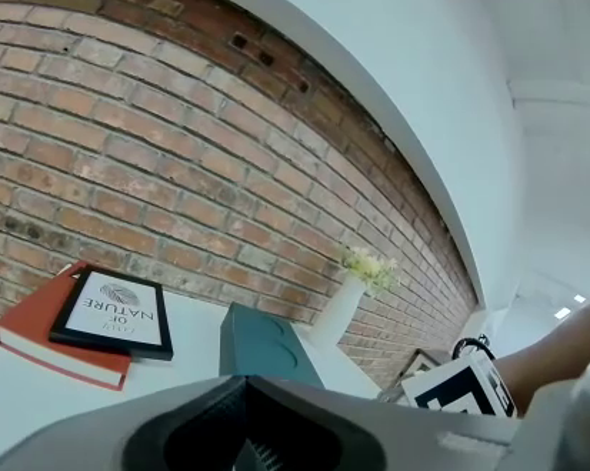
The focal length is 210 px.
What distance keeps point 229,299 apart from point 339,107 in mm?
628

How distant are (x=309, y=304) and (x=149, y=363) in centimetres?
56.0

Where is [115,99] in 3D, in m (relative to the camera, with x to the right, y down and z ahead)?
(-0.338, -0.301, 0.315)

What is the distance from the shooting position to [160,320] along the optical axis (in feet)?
0.86

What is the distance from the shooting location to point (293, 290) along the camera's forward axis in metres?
0.66

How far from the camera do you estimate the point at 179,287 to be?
466 millimetres

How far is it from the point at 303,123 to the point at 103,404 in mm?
680

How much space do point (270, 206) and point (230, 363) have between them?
394 millimetres

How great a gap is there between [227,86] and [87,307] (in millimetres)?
518

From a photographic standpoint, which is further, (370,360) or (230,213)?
(370,360)

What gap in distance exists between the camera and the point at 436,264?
1206 millimetres

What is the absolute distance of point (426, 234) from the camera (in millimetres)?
1039

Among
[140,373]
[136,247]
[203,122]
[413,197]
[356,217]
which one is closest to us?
[140,373]

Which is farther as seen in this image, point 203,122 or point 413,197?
point 413,197

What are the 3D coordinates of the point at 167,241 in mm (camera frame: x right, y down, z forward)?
(-285, 7, 433)

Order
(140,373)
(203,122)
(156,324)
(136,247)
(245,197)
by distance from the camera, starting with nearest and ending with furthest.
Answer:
(140,373), (156,324), (136,247), (203,122), (245,197)

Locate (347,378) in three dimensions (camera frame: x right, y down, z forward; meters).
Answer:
(0.157, 0.367, 0.501)

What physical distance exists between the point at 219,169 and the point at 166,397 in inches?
18.87

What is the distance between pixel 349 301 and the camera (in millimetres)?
615

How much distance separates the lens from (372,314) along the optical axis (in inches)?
37.65

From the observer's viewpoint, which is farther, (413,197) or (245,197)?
(413,197)

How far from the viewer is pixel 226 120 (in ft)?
1.49

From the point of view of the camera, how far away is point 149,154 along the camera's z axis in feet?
1.24
